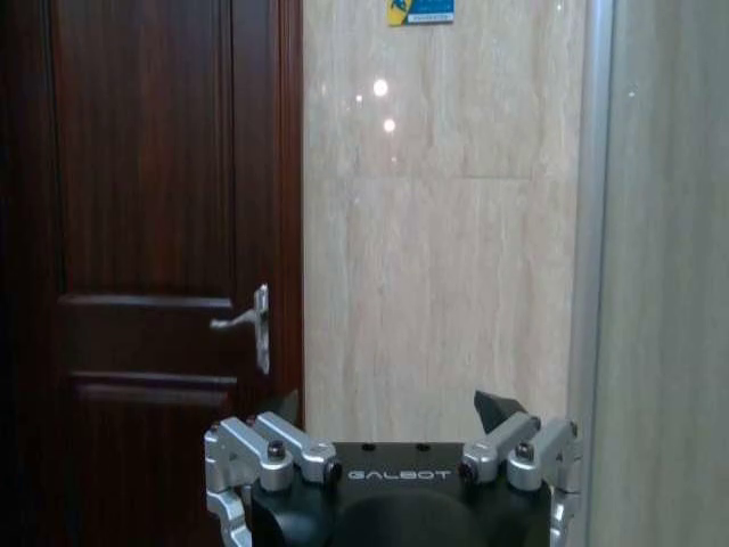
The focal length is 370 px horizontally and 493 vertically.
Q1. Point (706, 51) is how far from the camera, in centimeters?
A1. 62.5 centimeters

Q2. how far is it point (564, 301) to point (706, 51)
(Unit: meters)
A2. 0.389 meters

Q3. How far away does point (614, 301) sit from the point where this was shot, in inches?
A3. 25.6 inches

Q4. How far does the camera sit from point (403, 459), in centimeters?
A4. 13.7 centimeters

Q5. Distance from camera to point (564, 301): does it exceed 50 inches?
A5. no

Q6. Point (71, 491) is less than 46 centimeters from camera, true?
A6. no

